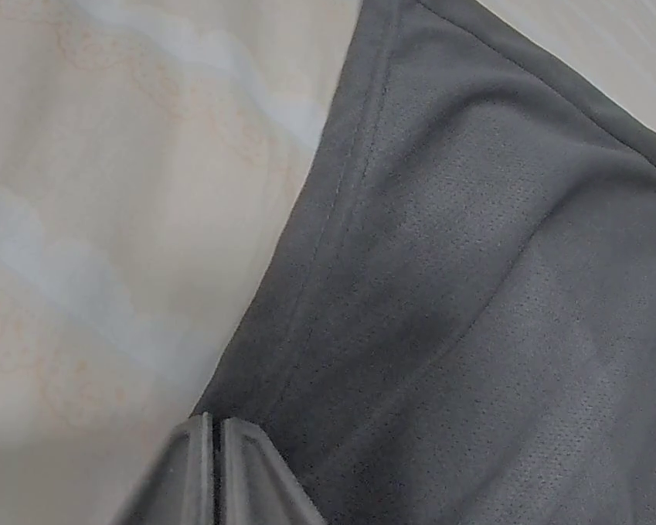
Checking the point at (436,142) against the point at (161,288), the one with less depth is the point at (161,288).
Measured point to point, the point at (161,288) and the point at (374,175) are 6.6cm apart.
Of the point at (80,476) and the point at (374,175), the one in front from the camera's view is the point at (80,476).
